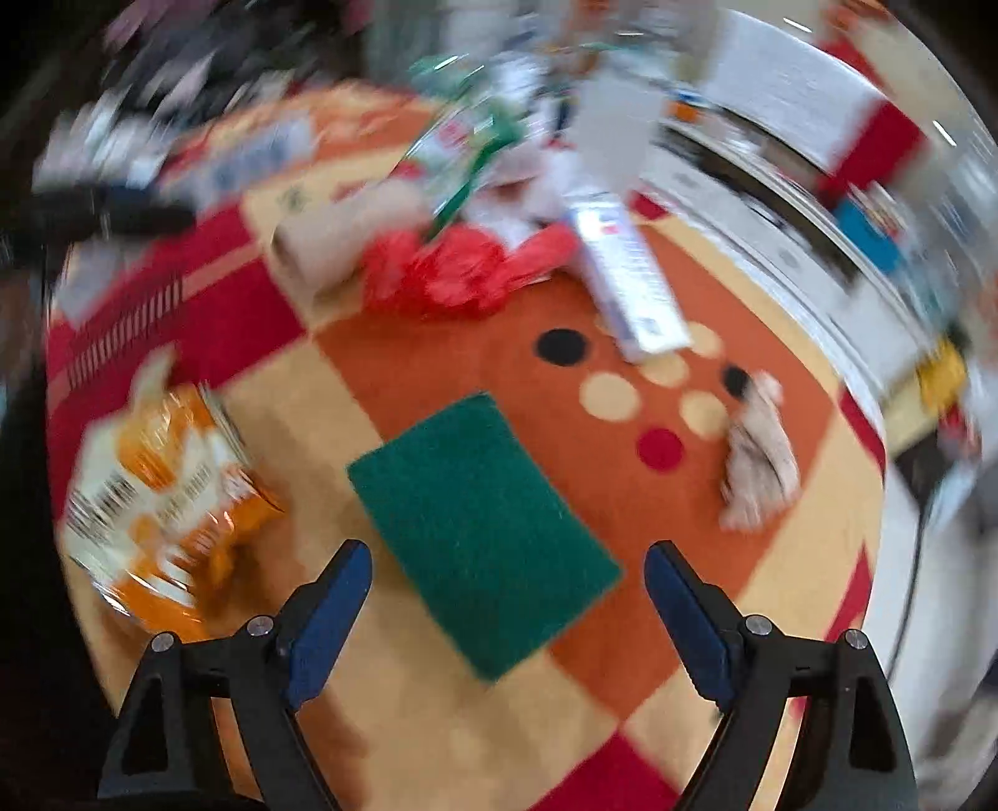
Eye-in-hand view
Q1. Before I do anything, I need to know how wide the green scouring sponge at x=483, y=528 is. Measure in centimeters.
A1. Approx. 6 centimeters

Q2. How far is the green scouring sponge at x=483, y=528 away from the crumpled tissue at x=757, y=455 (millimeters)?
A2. Approx. 146 millimeters

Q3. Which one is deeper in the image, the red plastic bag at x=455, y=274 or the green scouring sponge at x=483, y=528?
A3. The red plastic bag

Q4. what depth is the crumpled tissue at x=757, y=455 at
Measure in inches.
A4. Approx. 7 inches

